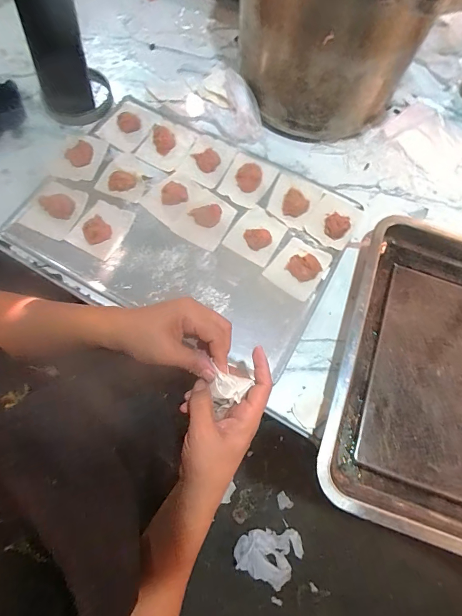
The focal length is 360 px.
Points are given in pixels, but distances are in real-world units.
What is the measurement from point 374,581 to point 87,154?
1213 mm

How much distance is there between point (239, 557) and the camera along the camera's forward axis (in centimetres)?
95.3

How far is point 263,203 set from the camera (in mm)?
560

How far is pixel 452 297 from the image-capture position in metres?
0.52

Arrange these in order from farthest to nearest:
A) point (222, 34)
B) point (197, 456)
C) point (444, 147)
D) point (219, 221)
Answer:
point (222, 34) → point (444, 147) → point (219, 221) → point (197, 456)

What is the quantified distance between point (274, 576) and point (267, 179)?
3.245ft

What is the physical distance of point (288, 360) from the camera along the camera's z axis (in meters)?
0.47

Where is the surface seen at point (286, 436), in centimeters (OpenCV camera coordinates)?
(16.6, 38.8, 108.0)

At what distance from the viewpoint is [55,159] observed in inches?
22.56

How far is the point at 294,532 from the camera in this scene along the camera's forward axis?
99.3 centimetres

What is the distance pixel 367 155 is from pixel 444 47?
30.2 centimetres

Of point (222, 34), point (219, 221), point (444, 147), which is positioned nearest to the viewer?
point (219, 221)

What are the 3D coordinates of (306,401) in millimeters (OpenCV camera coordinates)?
(97, 120, 460)

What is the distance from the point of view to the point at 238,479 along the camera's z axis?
1055 millimetres

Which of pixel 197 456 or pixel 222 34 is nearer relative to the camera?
pixel 197 456

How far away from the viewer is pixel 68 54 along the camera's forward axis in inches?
23.93

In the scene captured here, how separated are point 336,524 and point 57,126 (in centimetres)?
114.3

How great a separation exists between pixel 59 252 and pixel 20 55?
0.44 m

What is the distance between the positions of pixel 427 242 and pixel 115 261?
17.58 inches

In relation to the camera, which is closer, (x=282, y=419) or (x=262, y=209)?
(x=282, y=419)

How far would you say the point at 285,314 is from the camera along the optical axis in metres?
0.50

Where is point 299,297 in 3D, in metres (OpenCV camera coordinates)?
(0.097, -0.015, 0.511)
